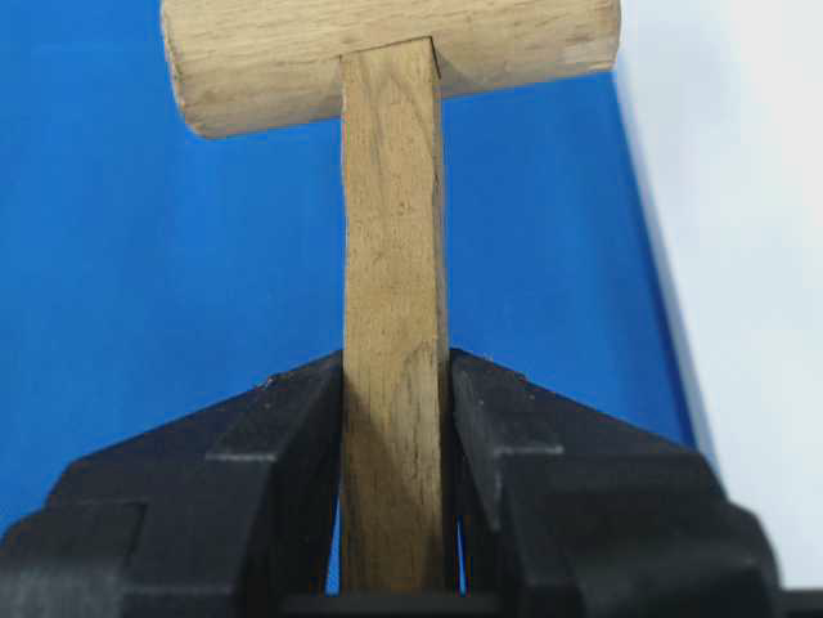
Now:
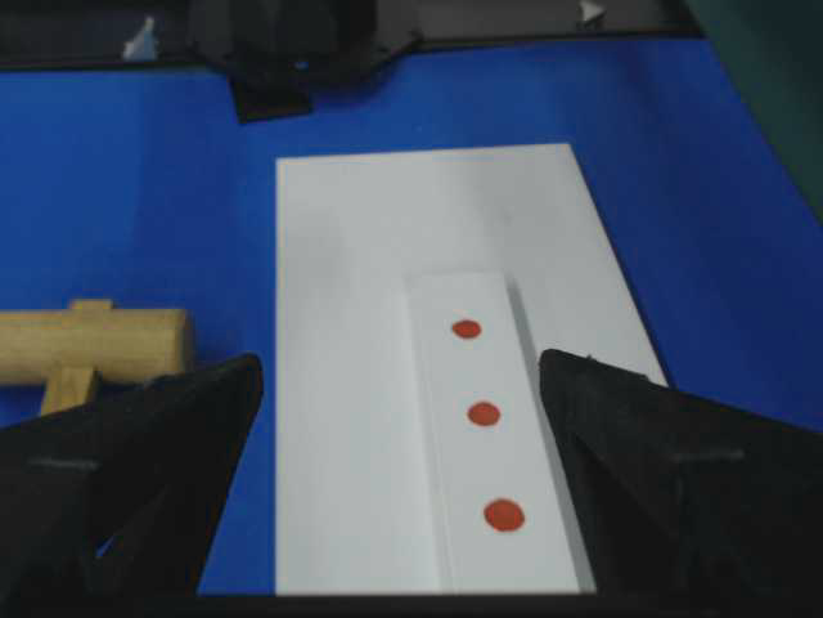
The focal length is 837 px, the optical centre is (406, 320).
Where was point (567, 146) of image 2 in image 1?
out of view
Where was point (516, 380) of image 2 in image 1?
out of view
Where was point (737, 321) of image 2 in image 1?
out of view
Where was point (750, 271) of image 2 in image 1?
out of view
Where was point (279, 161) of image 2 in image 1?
out of view
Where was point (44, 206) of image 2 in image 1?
out of view
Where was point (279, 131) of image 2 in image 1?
out of view
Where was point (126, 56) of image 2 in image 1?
out of view
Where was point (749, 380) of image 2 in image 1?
out of view
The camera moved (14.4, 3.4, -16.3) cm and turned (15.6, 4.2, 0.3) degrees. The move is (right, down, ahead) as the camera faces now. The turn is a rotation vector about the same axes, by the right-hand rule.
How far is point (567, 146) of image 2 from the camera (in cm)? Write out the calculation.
Match in image 1: out of view, so can't triangulate
Estimated depth ≈ 60.4 cm
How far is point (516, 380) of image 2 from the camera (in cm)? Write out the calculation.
Match in image 1: out of view, so can't triangulate
Estimated depth ≈ 44.9 cm
